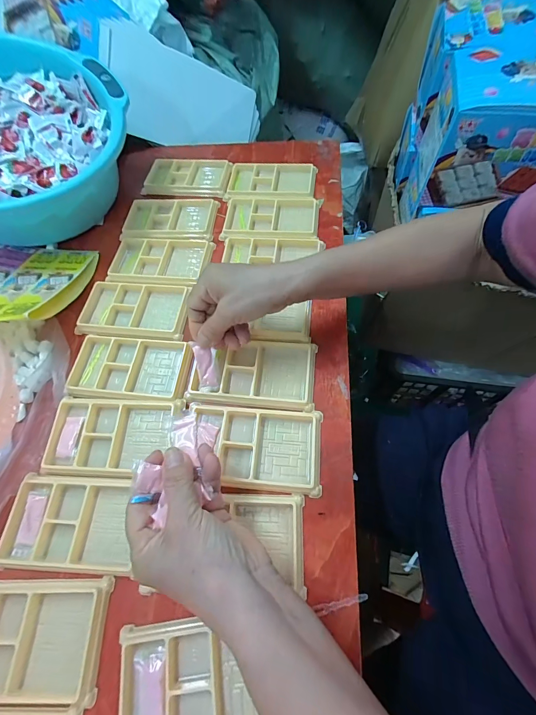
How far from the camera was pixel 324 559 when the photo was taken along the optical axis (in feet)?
0.869

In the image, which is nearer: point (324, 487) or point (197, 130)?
point (324, 487)

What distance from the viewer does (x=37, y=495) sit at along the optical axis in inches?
11.77

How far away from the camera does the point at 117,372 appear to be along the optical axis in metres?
0.359

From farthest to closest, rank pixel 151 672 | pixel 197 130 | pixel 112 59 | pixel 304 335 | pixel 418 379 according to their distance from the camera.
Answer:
pixel 418 379, pixel 197 130, pixel 112 59, pixel 304 335, pixel 151 672

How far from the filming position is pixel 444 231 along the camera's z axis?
299mm

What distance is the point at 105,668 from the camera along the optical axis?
24.5 centimetres

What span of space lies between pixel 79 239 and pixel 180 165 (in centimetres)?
20.8

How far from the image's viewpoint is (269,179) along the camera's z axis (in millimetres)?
476

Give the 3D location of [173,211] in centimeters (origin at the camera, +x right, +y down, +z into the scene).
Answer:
(-14.6, -22.6, 48.1)

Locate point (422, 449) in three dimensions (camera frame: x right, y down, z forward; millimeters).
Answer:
(193, 114, 387)

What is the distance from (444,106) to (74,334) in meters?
0.564

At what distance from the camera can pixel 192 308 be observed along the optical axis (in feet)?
1.039

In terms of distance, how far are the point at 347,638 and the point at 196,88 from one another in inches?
30.97

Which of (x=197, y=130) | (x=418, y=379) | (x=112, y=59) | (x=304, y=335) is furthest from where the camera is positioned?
(x=418, y=379)

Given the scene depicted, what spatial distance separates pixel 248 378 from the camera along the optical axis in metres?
0.347

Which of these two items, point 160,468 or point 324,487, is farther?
point 324,487

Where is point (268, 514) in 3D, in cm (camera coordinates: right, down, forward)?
(0.0, 14.5, 28.7)

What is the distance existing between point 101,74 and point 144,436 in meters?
0.492

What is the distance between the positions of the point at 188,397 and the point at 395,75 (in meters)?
0.902

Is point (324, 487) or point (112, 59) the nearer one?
point (324, 487)

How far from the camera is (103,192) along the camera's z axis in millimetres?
435

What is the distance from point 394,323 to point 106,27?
713 millimetres
